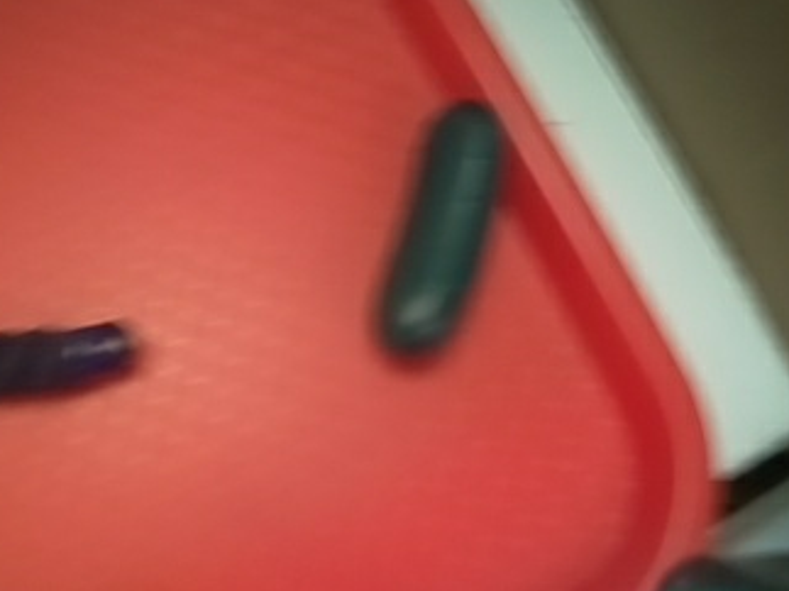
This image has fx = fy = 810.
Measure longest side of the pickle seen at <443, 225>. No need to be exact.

~0.07 metres.

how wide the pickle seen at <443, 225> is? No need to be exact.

~0.02 metres.

